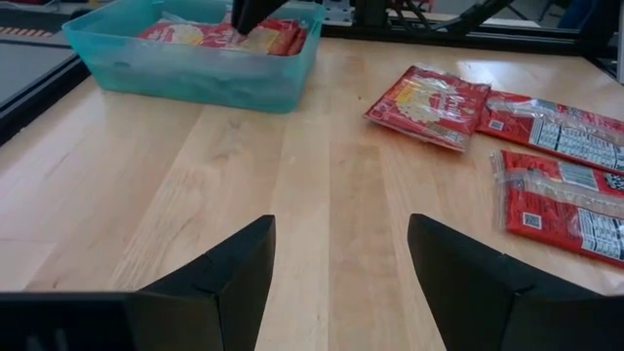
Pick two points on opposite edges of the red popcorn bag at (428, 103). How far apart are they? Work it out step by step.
True size ≈ 10.2 cm
Edges: (387, 91), (478, 119)
Apparent size = √((478 - 387)² + (119 - 91)²) = 95 px
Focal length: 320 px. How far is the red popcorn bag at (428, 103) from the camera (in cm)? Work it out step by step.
Depth = focal length × true size / apparent size = 320 × 10.2 / 95 = 34.4 cm
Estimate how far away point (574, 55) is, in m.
0.518
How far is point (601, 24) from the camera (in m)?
0.488
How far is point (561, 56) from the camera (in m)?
0.516
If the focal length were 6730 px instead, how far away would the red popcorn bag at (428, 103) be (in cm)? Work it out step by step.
Depth = focal length × true size / apparent size = 6730 × 10.2 / 95 = 722.6 cm
